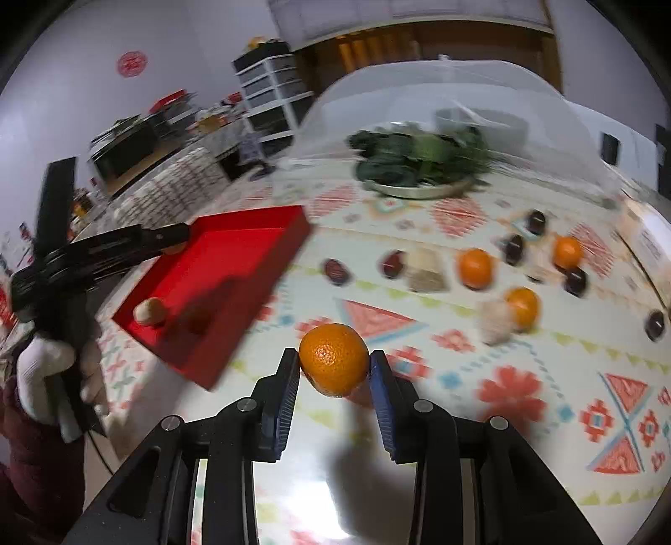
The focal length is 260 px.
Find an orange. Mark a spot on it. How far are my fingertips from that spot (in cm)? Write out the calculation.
Where the fingertips would meet: at (333, 360), depth ~ 12.9 cm
Orange: at (331, 352), depth ~ 10.9 cm
Forward = object depth - fingertip depth = 10.9 - 12.9 = -2.0 cm
Right of the fingertips ~ -0.1 cm
Down from the fingertips ~ -0.9 cm
Distance = sqrt(forward**2 + right**2 + down**2) = sqrt((-2.0)**2 + (-0.1)**2 + (-0.9)**2) = 2.2 cm
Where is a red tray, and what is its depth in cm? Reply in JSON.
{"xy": [213, 288], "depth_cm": 29.9}
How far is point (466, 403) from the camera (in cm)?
14.3
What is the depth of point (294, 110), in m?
1.228
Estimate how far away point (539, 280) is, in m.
0.183
